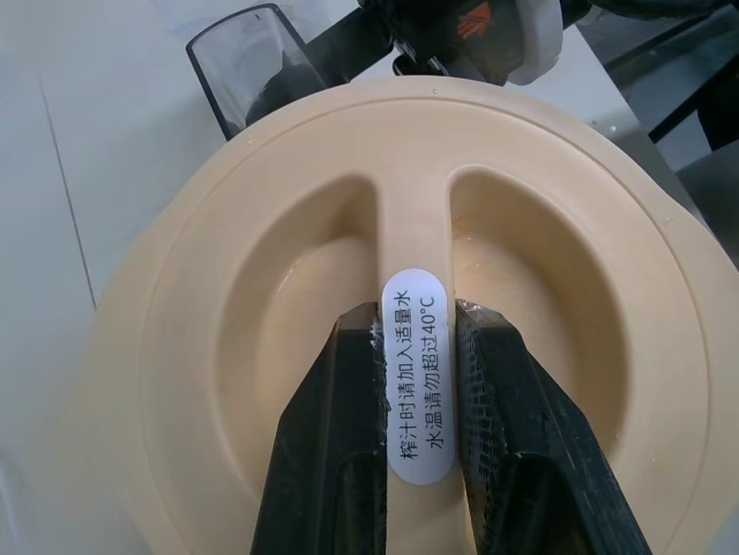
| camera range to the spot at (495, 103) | 11.1 centimetres |
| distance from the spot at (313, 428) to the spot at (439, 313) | 3.6 centimetres |
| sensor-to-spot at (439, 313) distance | 8.9 centimetres |
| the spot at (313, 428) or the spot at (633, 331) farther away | The spot at (633, 331) |
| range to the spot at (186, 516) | 8.8 centimetres |
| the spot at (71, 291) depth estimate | 30.7 centimetres |
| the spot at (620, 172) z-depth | 10.7 centimetres |
